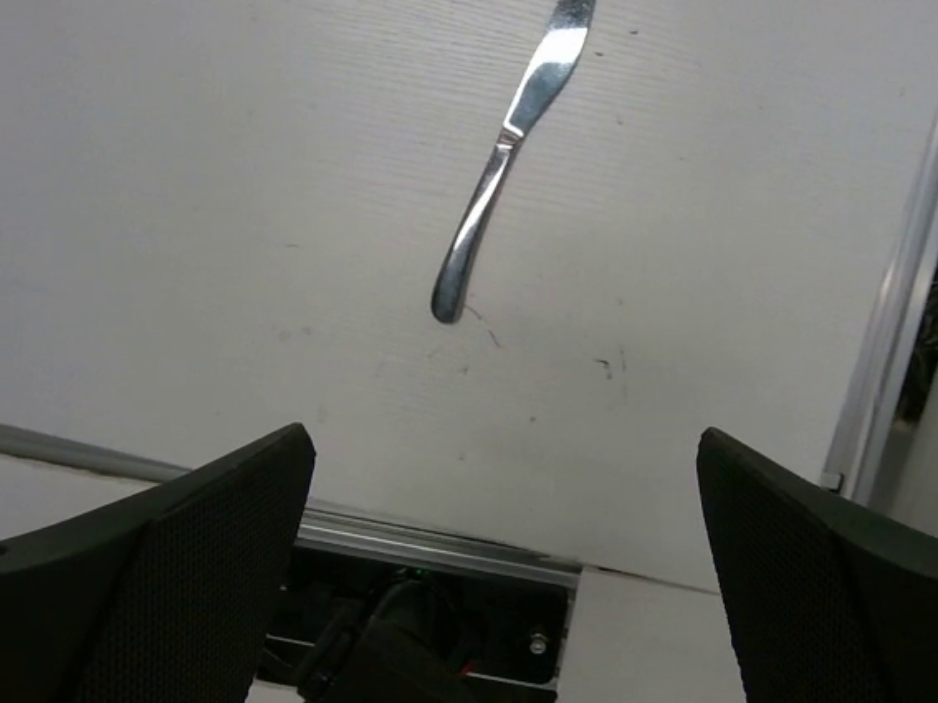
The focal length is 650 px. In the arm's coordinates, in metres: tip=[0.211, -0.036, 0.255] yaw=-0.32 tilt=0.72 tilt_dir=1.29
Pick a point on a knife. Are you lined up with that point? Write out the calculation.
Knife: pixel (553, 62)
Where the gripper would land if lowered straight down: (536, 327)
Gap right in the image ≈ 0.009 m
Gap up in the image ≈ 0.150 m
Image right, in the arm's axes = (cos(yaw), sin(yaw)) = (cos(-0.32), sin(-0.32)) = (0.949, -0.315)
Image up, in the arm's axes = (-sin(yaw), cos(yaw)) = (0.315, 0.949)
Move = gap right · image right + gap up · image up = 0.009 · (0.949, -0.315) + 0.150 · (0.315, 0.949) = (0.056, 0.140) m
Target = tip + move = (0.211, -0.036) + (0.056, 0.140) = (0.267, 0.104) m
Distance to move = √(0.056² + 0.140²) = 0.151 m
Lined up (within 0.02 m)? 0.151 ≥ 0.02, so no
